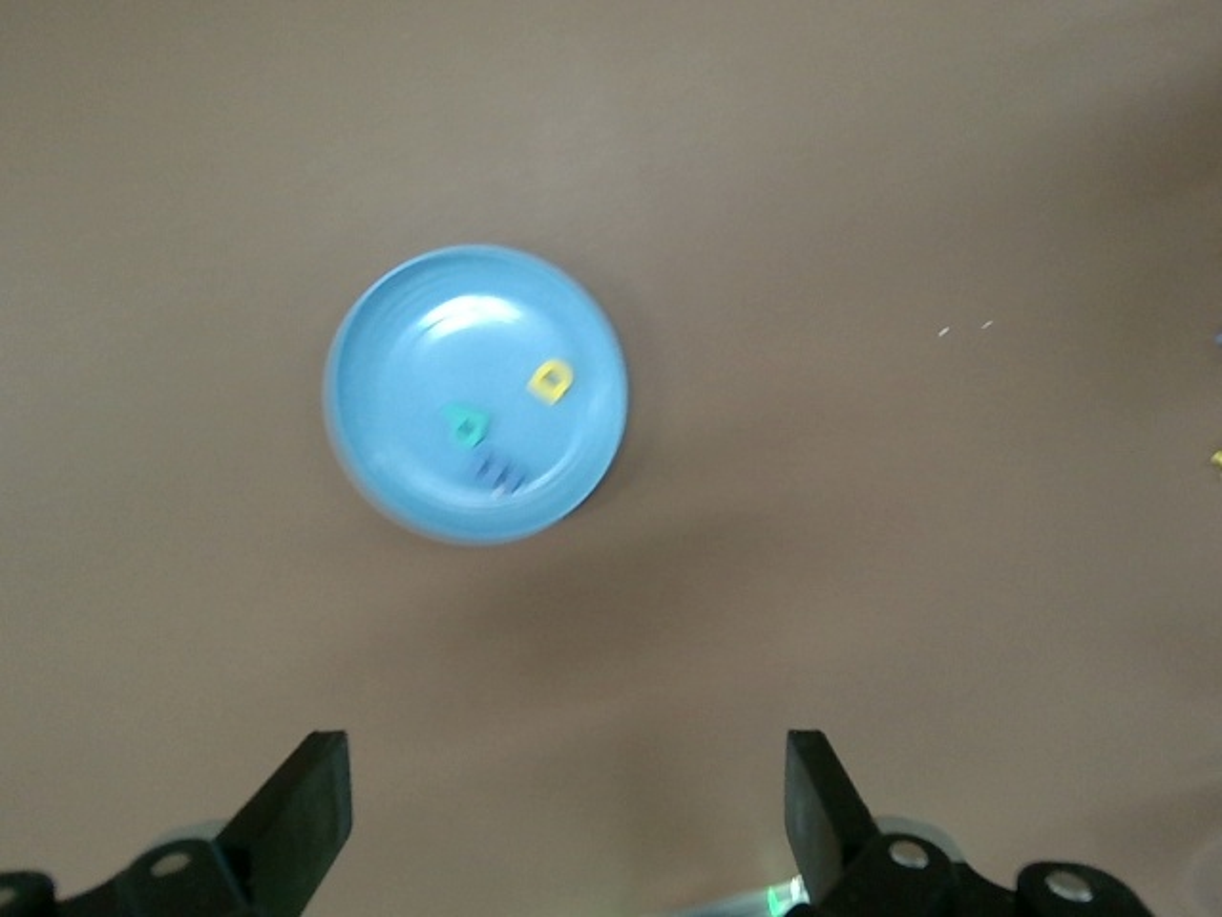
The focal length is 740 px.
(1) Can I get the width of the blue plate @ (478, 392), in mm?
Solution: 200 millimetres
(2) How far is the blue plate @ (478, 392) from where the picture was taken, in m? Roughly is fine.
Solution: 0.51 metres
